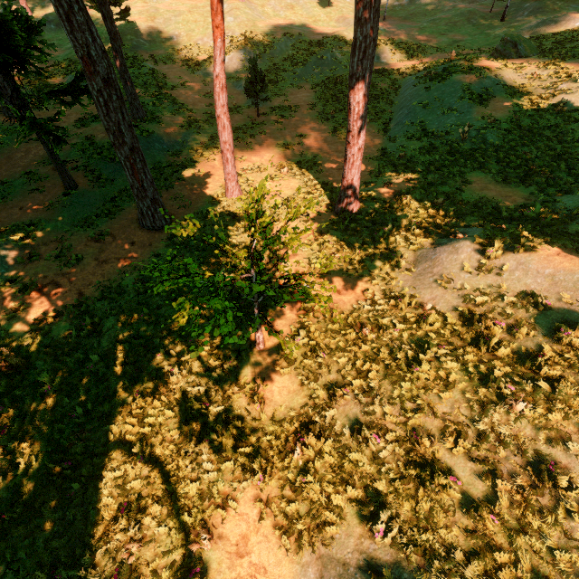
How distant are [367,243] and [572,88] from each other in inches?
634

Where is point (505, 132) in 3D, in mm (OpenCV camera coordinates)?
(11127, -8095, 14930)

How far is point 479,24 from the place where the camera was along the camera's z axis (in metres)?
30.6

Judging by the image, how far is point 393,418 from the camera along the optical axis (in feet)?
21.8

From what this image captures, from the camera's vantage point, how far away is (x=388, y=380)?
725cm

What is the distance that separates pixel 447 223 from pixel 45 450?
14.7 metres

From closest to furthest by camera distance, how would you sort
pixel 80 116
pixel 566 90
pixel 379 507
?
pixel 379 507
pixel 566 90
pixel 80 116

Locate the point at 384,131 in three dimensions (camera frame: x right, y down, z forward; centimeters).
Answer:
(626, -1045, 1916)

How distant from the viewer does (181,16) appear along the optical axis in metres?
32.2

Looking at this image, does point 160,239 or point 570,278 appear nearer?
point 570,278

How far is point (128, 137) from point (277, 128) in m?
12.5

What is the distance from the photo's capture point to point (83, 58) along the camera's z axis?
8.70 m

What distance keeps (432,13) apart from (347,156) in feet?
132

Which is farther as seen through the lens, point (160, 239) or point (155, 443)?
point (160, 239)

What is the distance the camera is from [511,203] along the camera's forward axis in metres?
12.0

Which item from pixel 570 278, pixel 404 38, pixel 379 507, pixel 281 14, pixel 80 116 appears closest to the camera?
pixel 379 507

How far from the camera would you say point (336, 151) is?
1817 centimetres

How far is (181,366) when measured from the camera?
8703 millimetres

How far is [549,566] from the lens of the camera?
15.2 ft

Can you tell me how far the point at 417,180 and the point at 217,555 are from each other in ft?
51.8

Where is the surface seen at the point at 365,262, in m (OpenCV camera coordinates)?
(2.93, -1.04, 11.24)

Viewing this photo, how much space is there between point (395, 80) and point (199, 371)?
88.6 feet
